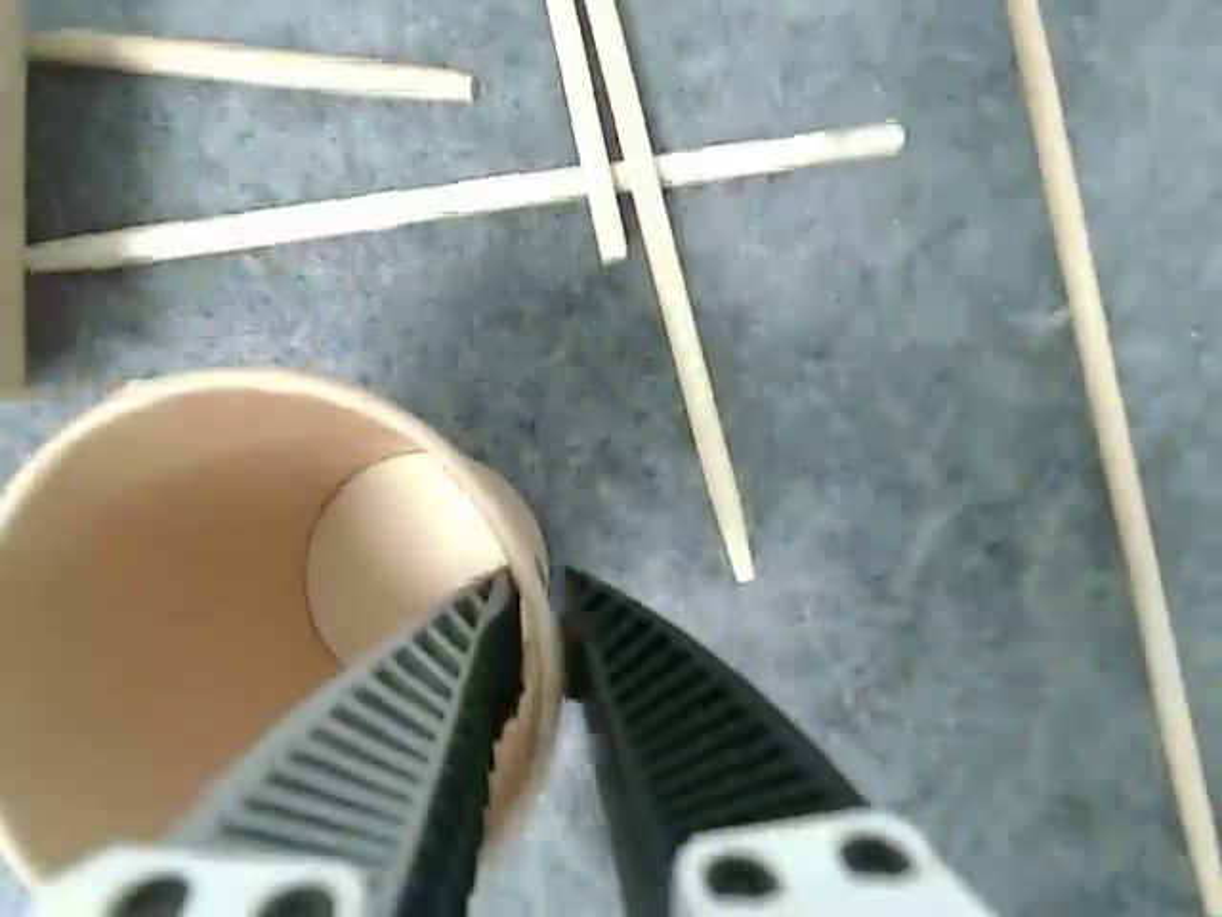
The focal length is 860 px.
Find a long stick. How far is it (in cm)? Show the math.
Position in the image: (142, 56)
Endpoints: (28, 44), (472, 86)
Span in the image = sqrt((472 - 28)^2 + (86 - 44)^2) = 446 px
Physical span: about 9.4 cm
Distance from the camera = focal length * physical span / span in the image = 860 * 9.4 / 446 = 18.1 cm
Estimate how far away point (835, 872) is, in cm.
7.2
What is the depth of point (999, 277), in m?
0.173
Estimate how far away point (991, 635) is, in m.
0.180
